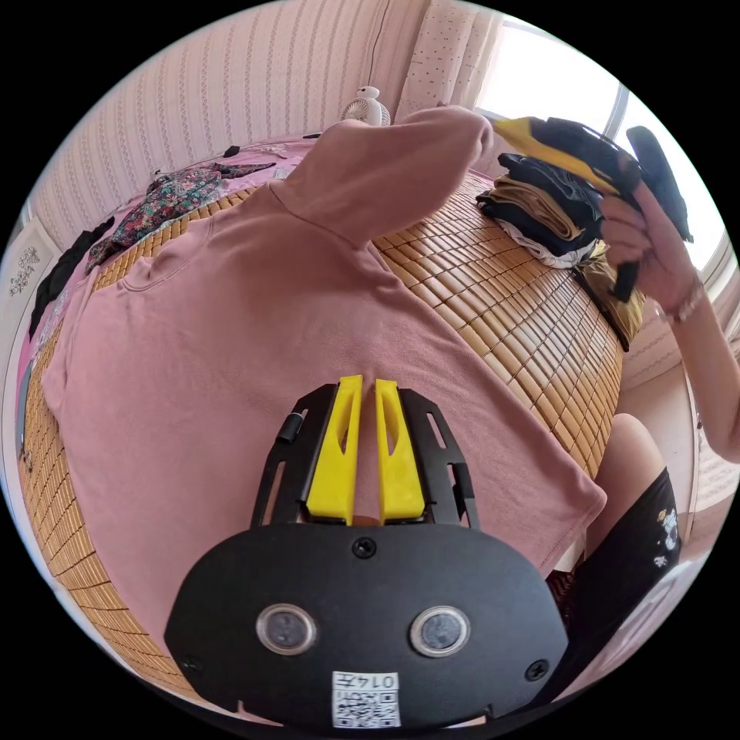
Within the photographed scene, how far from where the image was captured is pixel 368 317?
19.3 centimetres

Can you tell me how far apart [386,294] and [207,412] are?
19.1cm

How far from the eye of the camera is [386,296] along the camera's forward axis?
0.673ft

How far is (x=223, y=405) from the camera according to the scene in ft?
0.471

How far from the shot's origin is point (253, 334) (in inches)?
6.82

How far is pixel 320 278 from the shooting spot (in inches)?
8.23

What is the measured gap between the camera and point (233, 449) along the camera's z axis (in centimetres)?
13.2

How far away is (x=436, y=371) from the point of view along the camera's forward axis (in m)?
0.177

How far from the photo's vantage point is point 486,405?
0.551 feet

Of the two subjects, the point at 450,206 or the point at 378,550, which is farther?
the point at 450,206

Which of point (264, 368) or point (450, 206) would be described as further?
point (450, 206)

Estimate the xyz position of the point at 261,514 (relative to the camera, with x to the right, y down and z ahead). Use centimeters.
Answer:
(-3.7, 4.5, 5.7)

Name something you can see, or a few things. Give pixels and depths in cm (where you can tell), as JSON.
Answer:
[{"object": "bamboo mat", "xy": [509, 307]}, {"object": "pink shirt", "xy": [255, 307], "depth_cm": 18.6}]

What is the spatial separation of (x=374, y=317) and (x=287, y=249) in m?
0.142

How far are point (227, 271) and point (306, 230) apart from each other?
108 millimetres

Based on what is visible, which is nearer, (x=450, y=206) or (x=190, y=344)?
(x=190, y=344)

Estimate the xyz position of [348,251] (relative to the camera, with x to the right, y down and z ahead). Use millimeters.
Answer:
(-28, -142, 221)

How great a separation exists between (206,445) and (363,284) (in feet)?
0.661
